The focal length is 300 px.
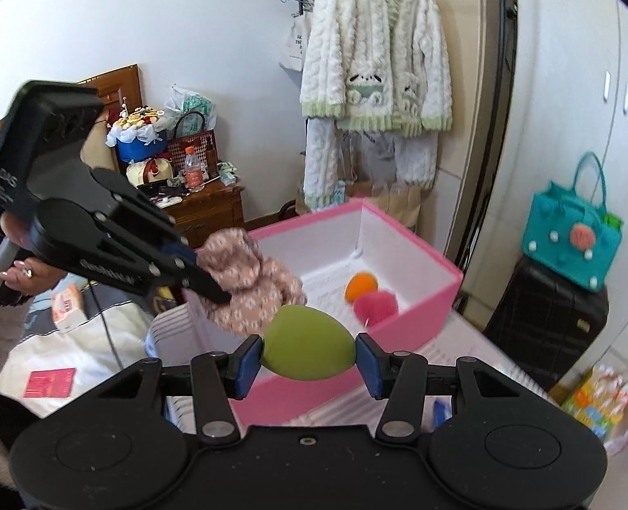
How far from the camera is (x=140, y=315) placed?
71.0 cm

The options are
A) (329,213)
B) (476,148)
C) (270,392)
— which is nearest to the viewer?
(270,392)

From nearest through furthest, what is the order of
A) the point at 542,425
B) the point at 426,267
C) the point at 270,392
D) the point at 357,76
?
the point at 542,425
the point at 270,392
the point at 426,267
the point at 357,76

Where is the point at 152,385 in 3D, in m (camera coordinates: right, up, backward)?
(-0.046, -0.037, -0.072)

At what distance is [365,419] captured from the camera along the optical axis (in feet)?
0.974

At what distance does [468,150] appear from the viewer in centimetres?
105.2

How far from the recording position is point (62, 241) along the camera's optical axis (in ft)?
0.381

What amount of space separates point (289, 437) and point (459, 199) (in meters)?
1.318

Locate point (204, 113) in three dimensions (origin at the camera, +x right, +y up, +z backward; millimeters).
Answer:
(-454, 604, -1131)

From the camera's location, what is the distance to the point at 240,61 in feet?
3.832

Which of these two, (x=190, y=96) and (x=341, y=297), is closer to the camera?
(x=341, y=297)

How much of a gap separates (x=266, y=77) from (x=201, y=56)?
335 millimetres

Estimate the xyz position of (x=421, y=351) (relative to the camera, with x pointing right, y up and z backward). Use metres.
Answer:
(0.142, -0.125, -0.370)

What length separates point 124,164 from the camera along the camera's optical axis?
1024mm

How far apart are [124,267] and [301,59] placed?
1.355 meters

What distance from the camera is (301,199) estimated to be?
1.566 metres

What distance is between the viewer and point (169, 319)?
1.346ft

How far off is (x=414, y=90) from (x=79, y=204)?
107.1 cm

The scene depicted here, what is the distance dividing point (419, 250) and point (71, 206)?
1.223 ft

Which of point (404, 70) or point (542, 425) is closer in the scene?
point (542, 425)

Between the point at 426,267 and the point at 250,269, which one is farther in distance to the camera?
the point at 426,267

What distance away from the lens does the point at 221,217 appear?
1.145m

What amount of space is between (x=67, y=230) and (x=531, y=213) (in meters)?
0.939
